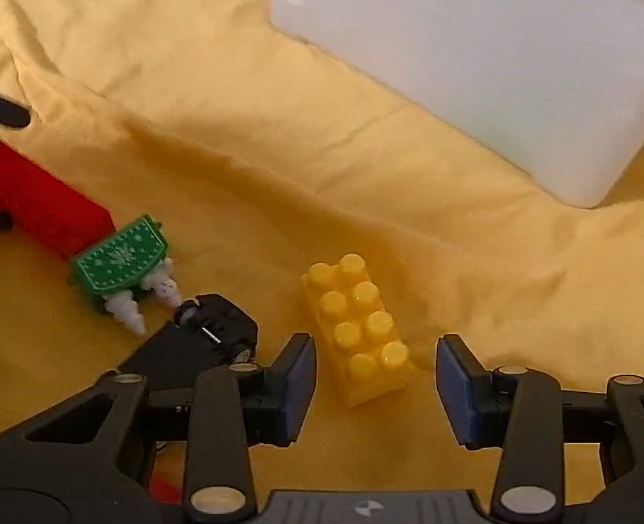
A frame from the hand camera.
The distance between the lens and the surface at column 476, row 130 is 9.8 in.
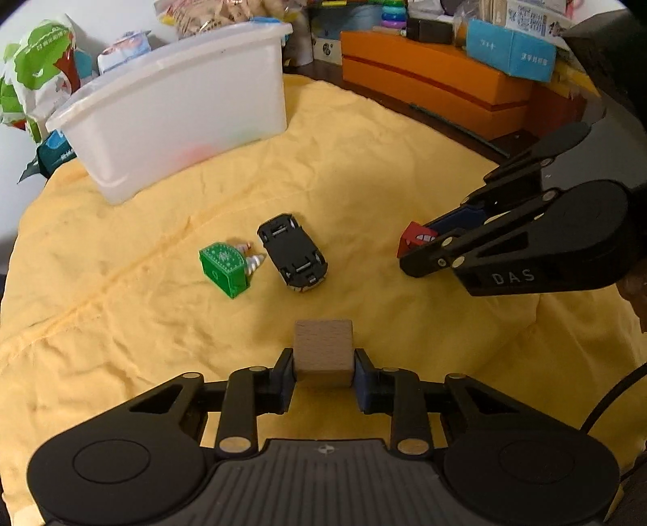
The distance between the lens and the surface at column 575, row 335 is 5.8 in.
